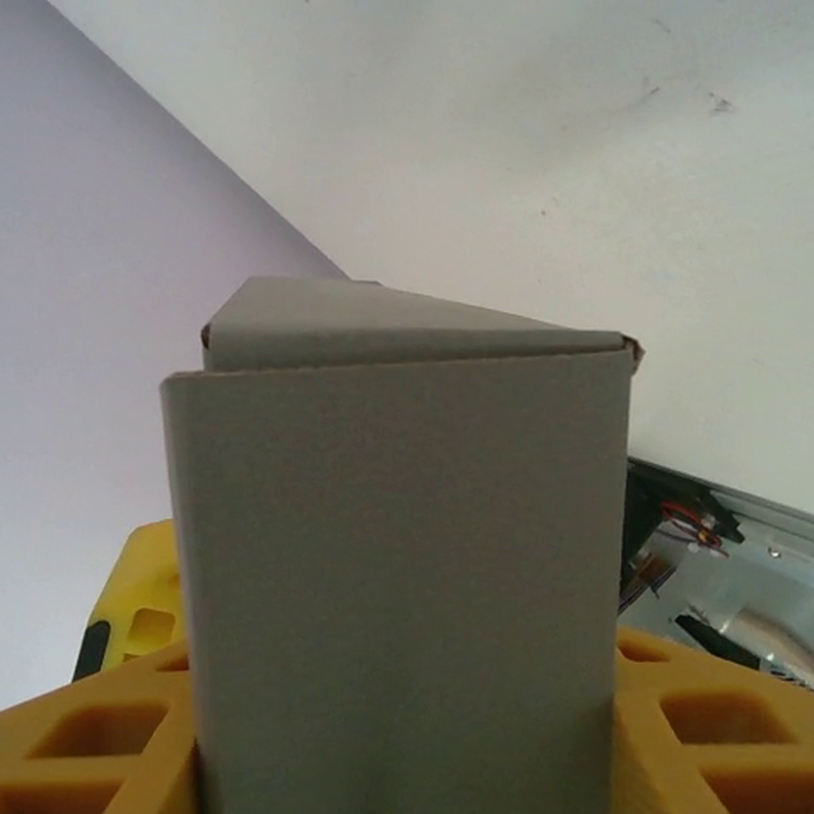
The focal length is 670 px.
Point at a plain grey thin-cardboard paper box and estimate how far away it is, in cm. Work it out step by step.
Location: (400, 461)
Edges: (179, 545), (617, 564)
Apparent size = √((617 - 179)² + (564 - 545)²) = 438 px
Physical size ≈ 4.0 cm
Depth = focal length · physical size / apparent size = 670 · 4.0 / 438 = 6.1 cm
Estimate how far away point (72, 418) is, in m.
0.681
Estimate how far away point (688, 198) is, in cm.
22.0
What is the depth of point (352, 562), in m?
0.059
